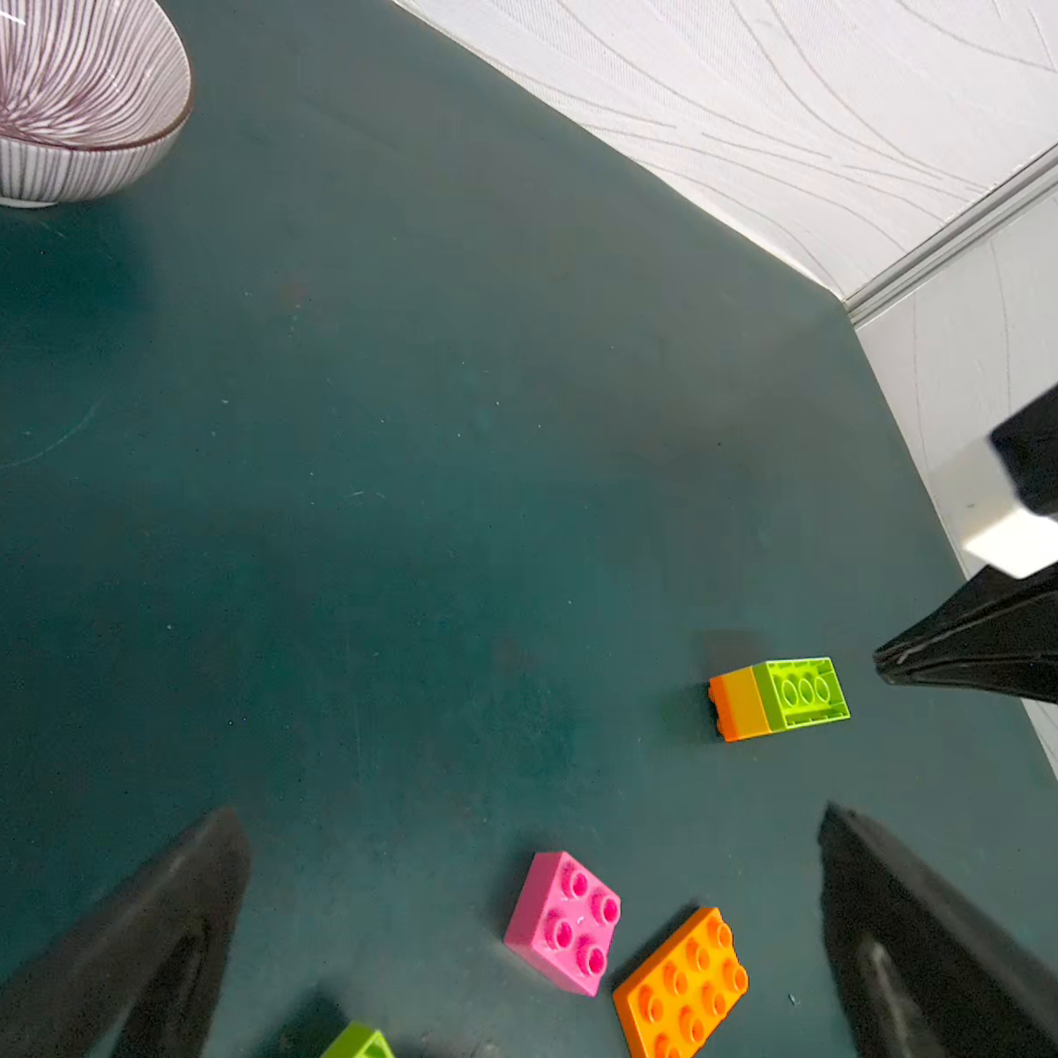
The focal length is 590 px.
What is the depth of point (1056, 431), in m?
0.154
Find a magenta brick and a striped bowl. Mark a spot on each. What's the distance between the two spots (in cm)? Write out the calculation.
Magenta brick: pixel (562, 927), depth ~ 20.6 cm
Striped bowl: pixel (27, 97), depth ~ 22.4 cm
Gap across the image ~ 34.8 cm
Depth gap = 22.4 - 20.6 = 1.8 cm
Total distance = sqrt(gap across the image**2 + depth gap**2) = sqrt(34.8**2 + 1.8**2) = 34.8 cm
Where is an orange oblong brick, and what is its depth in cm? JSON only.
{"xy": [674, 1001], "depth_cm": 23.0}
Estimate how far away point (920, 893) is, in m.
0.074
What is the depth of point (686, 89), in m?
0.524
